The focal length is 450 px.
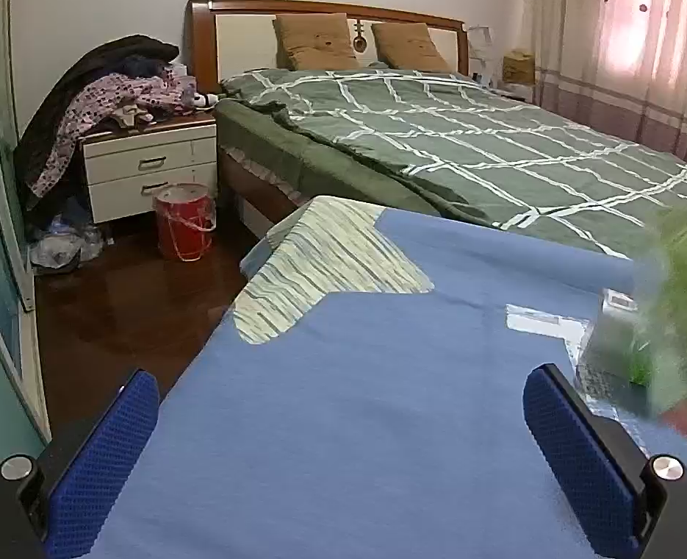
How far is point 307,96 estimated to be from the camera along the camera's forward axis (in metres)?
1.830

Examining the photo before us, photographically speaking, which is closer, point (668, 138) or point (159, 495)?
point (159, 495)

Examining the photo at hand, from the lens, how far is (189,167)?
182.0 centimetres

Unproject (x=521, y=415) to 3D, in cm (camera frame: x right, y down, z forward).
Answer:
(10.4, 8.0, 24.2)

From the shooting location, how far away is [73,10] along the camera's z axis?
1.525 meters

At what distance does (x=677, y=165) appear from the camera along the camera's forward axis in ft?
5.614

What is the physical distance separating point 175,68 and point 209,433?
200.2cm

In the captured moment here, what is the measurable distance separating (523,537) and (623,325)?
155 mm

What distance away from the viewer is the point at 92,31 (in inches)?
64.02

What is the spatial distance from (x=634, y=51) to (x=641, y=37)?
0.125 m

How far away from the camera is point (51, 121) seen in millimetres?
1516

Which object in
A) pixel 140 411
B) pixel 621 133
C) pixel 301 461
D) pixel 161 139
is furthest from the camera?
pixel 621 133

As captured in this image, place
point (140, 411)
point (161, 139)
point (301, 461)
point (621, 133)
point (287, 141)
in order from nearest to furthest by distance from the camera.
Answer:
point (140, 411)
point (301, 461)
point (287, 141)
point (161, 139)
point (621, 133)

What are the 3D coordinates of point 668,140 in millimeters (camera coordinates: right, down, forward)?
(2216, -895, 2367)

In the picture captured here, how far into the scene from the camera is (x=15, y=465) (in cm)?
6.2

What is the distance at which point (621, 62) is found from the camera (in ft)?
8.119

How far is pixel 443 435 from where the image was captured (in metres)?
0.229

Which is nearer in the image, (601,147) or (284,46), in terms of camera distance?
(601,147)

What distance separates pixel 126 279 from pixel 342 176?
3.231 feet

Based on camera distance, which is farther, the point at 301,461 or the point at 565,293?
the point at 565,293

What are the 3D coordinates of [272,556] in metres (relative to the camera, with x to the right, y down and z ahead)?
(-0.029, 0.118, 0.165)

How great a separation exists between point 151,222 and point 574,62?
10.038ft

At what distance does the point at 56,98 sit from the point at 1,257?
0.784 metres
